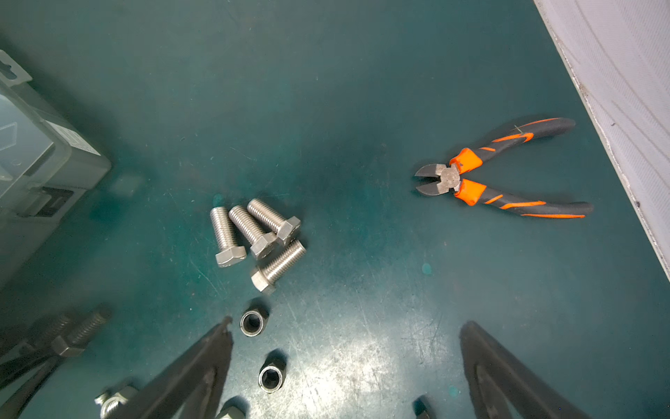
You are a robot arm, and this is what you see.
- The gripper needs to line up with the white sticker; what side-to-side move does that take?
(A) left by 0.244m
(B) right by 0.244m
- A
- Relative to my fingertips, how far to the side is the small nut located at <254, 317>?
(A) left by 0.083m
(B) right by 0.083m
- A
- Align with the silver hex bolt located at <287, 227>: left or right?
(A) left
(B) right
- A
- In this picture, how far from the camera is the silver hex bolt located at <287, 227>?
(A) 0.211m
(B) 0.302m
(C) 0.431m
- A
